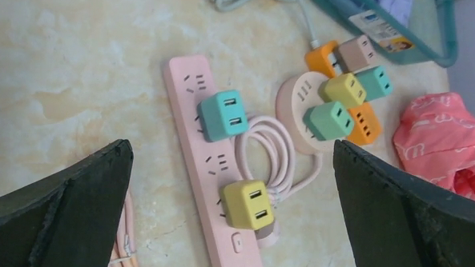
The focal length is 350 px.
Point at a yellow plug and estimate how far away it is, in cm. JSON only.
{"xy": [247, 208], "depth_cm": 29.5}
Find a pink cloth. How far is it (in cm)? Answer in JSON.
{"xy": [453, 153], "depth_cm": 51.8}
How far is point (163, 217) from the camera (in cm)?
32.9
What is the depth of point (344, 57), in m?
0.483
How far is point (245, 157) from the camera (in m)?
0.366
